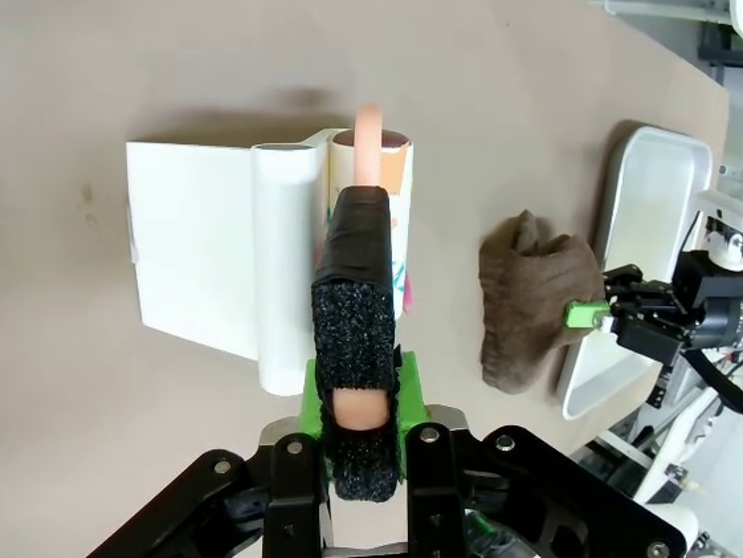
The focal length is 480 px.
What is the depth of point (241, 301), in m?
0.216
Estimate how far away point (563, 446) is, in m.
0.635
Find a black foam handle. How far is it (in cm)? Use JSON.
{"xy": [356, 247], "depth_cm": 13.1}
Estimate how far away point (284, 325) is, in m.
0.194
